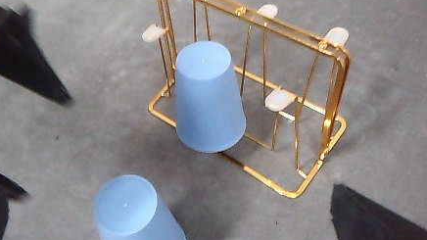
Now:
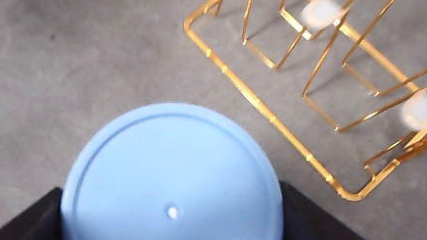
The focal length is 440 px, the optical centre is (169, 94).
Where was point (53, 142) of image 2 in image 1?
[66, 207]
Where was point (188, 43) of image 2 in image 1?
[154, 118]
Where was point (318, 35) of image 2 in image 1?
[245, 91]
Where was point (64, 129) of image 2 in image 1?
[72, 197]
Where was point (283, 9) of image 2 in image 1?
hidden
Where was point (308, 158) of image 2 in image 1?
[255, 175]
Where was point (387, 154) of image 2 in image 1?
[313, 158]
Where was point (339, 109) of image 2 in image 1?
[271, 136]
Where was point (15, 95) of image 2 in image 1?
[35, 182]
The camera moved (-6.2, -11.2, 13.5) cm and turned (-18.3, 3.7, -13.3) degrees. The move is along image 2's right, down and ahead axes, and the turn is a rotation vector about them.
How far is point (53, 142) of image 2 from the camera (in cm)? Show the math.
Match in image 1: (66, 207)
Lens distortion: small
Corrected for the turn = (66, 207) rotated by (18.3, -3.7, 13.3) degrees = (31, 36)
Parallax in y = 36 − 142 = -106 px
Pixels from centre = 36 − 94 = -58 px
Depth = (focal length × move down − pixels from centre × move ahead) / parallax = (440 × (-11.2) − (-58) × 13.5) / (-106) = (-4928 − (-783)) / (-106) = -4145 / (-106) = 39.1 cm
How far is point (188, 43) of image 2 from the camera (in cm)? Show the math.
Match in image 1: (154, 118)
Lens distortion: small
Corrected for the turn = (154, 118) rotated by (18.3, -3.7, 13.3) degrees = (136, -32)
Parallax in y = -32 − 43 = -75 px
Pixels from centre = -32 − 94 = -126 px
Depth = (focal length × move down − pixels from centre × move ahead) / parallax = (440 × (-11.2) − (-126) × 13.5) / (-75) = (-4928 − (-1701)) / (-75) = -3227 / (-75) = 43.0 cm
